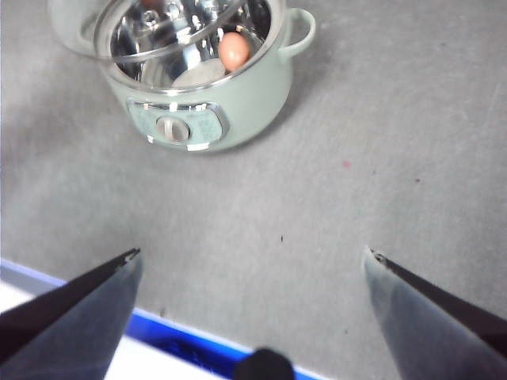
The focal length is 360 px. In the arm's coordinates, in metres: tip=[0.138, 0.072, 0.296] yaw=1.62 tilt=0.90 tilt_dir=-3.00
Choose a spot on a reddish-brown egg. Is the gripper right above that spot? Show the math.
Reddish-brown egg: at (234, 50)
Where the gripper would land: (285, 348)
Error right in the image ~ -0.055 m
Error up in the image ~ 0.348 m
Image right, in the arm's axes = (cos(yaw), sin(yaw)) = (cos(1.62), sin(1.62)) = (-0.049, 0.999)
Image up, in the arm's axes = (-sin(yaw), cos(yaw)) = (-0.999, -0.049)
Move = error right * image right + error up * image up = -0.055 * (-0.049, 0.999) + 0.348 * (-0.999, -0.049) = (-0.345, -0.072) m
Goal = tip + move = (0.138, 0.072) + (-0.345, -0.072) = (-0.207, 0.000) m
Length of the move = sqrt((-0.345)**2 + (-0.072)**2) = 0.352 m
Lined up (within 0.02 m)? 0.352 >= 0.02, so no
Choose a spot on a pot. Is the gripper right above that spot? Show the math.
Pot: at (205, 88)
Where the gripper would land: (285, 348)
Error right in the image ~ -0.074 m
Error up in the image ~ 0.240 m
Image right, in the arm's axes = (cos(yaw), sin(yaw)) = (cos(1.62), sin(1.62)) = (-0.049, 0.999)
Image up, in the arm's axes = (-sin(yaw), cos(yaw)) = (-0.999, -0.049)
Move = error right * image right + error up * image up = -0.074 * (-0.049, 0.999) + 0.240 * (-0.999, -0.049) = (-0.236, -0.086) m
Goal = tip + move = (0.138, 0.072) + (-0.236, -0.086) = (-0.098, -0.014) m
Length of the move = sqrt((-0.236)**2 + (-0.086)**2) = 0.251 m
Lined up (within 0.02 m)? 0.251 >= 0.02, so no
